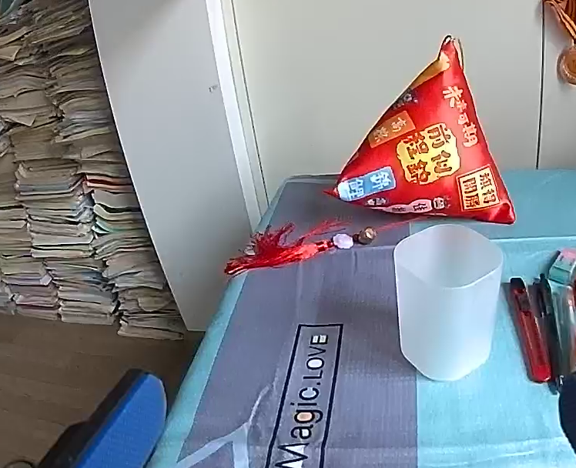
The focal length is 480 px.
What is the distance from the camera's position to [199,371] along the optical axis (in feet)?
1.247

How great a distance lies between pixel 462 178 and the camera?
46.1 centimetres

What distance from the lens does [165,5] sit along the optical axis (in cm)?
69.7

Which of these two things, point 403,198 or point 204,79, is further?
point 204,79

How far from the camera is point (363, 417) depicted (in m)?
0.314

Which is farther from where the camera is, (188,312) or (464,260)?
(188,312)

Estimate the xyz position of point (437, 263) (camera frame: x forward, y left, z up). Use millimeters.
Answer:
(341, -112, -22)

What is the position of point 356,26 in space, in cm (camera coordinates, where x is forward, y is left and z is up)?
(71.7, -10.2, 34.0)

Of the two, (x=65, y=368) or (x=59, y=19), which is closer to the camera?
(x=59, y=19)

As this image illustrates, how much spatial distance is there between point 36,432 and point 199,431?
0.948 metres

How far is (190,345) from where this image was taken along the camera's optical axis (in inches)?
46.09

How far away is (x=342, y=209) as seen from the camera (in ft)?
1.857

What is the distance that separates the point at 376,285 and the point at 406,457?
7.34 inches

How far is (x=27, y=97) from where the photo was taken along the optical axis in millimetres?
960

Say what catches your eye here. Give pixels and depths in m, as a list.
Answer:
- frosted white plastic cup [447, 302]: 0.290 m
- red tassel [282, 245]: 0.512 m
- red pyramid-shaped pouch [428, 155]: 0.454 m

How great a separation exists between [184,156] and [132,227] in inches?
12.71

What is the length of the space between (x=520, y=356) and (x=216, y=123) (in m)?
0.626

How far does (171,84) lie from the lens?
77.2cm
